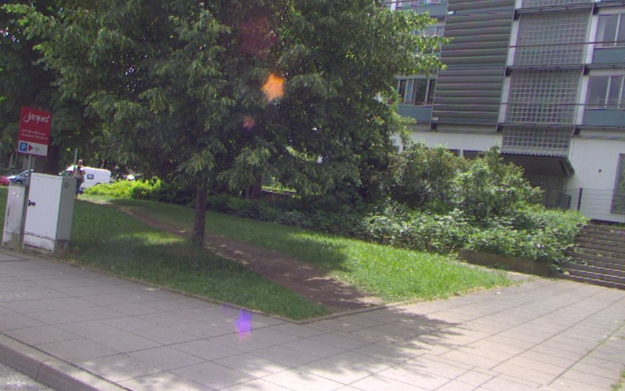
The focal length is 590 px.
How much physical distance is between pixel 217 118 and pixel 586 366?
17.1 feet

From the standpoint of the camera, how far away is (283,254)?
41.3ft

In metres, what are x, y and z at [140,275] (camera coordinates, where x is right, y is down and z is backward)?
(-2.56, 1.15, -8.49)

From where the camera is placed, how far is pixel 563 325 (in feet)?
31.3

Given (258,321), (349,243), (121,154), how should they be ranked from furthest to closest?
(349,243) > (121,154) > (258,321)

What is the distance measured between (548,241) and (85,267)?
13.4m

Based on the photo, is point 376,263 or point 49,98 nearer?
point 376,263

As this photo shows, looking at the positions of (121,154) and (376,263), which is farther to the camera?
(376,263)

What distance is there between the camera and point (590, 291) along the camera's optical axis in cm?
1548

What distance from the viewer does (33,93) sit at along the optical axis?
17.0 meters

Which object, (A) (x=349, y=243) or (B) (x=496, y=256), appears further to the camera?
(B) (x=496, y=256)

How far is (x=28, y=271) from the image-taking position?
775 cm

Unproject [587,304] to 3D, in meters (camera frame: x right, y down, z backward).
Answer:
(5.53, 2.14, -12.72)

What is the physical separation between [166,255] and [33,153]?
4.84 meters

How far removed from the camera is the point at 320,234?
1922 centimetres

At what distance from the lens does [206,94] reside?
26.1 ft

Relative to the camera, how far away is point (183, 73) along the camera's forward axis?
7897mm

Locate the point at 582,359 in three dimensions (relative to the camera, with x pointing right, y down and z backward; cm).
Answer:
(302, 179, -704)

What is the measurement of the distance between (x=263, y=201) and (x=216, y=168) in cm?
1528

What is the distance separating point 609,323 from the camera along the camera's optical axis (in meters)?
10.3

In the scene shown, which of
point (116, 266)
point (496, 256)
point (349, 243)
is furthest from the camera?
point (496, 256)

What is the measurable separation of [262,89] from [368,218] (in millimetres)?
12447

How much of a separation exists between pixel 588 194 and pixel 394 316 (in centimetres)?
2710
